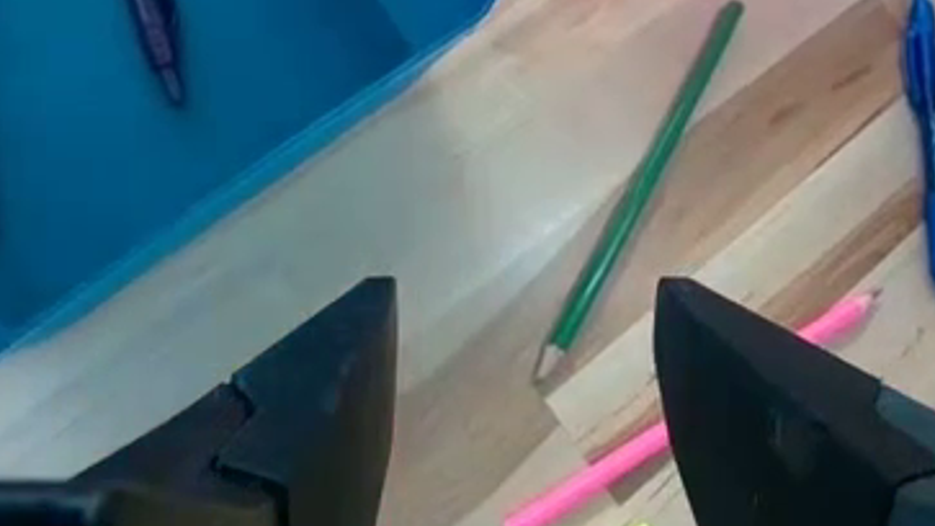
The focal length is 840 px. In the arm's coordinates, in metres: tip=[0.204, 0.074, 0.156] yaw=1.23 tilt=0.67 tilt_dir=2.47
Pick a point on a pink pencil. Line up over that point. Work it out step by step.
Pink pencil: at (846, 318)
Where the gripper would land: (366, 376)
Offset right in the image ≈ 0.184 m
Offset up in the image ≈ 0.023 m
Image right, in the arm's axes = (cos(yaw), sin(yaw)) = (cos(1.23), sin(1.23)) = (0.334, 0.942)
Image up, in the arm's axes = (-sin(yaw), cos(yaw)) = (-0.942, 0.334)
Move = offset right * image right + offset up * image up = 0.184 * (0.334, 0.942) + 0.023 * (-0.942, 0.334) = (0.040, 0.181) m
New position = tip + move = (0.204, 0.074) + (0.040, 0.181) = (0.244, 0.255) m
Length of the move = sqrt(0.040^2 + 0.181^2) = 0.185 m
Lined up before moving (within 0.02 m)? 0.185 >= 0.02, so no
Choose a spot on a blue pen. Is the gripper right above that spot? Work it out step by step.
Blue pen: at (925, 73)
Where the gripper would land: (366, 376)
Offset right in the image ≈ 0.237 m
Offset up in the image ≈ 0.128 m
Image right, in the arm's axes = (cos(yaw), sin(yaw)) = (cos(1.23), sin(1.23)) = (0.334, 0.942)
Image up, in the arm's axes = (-sin(yaw), cos(yaw)) = (-0.942, 0.334)
Move = offset right * image right + offset up * image up = 0.237 * (0.334, 0.942) + 0.128 * (-0.942, 0.334) = (-0.041, 0.266) m
New position = tip + move = (0.204, 0.074) + (-0.041, 0.266) = (0.163, 0.340) m
Length of the move = sqrt((-0.041)^2 + 0.266^2) = 0.269 m
Lined up (within 0.02 m)? 0.269 >= 0.02, so no
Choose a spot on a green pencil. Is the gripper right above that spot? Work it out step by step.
Green pencil: at (627, 215)
Where the gripper would land: (366, 376)
Offset right in the image ≈ 0.094 m
Offset up in the image ≈ 0.059 m
Image right, in the arm's axes = (cos(yaw), sin(yaw)) = (cos(1.23), sin(1.23)) = (0.334, 0.942)
Image up, in the arm's axes = (-sin(yaw), cos(yaw)) = (-0.942, 0.334)
Move = offset right * image right + offset up * image up = 0.094 * (0.334, 0.942) + 0.059 * (-0.942, 0.334) = (-0.024, 0.108) m
New position = tip + move = (0.204, 0.074) + (-0.024, 0.108) = (0.180, 0.182) m
Length of the move = sqrt((-0.024)^2 + 0.108^2) = 0.111 m
Lined up (within 0.02 m)? 0.111 >= 0.02, so no
